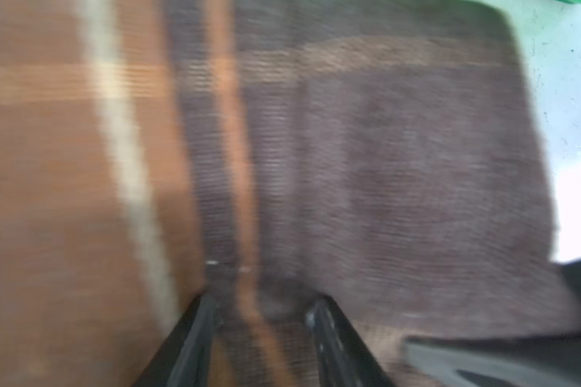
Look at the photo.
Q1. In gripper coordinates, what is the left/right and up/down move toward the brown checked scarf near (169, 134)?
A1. 1.4 in left and 2.2 in up

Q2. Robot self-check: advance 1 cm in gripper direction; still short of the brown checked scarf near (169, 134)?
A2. yes

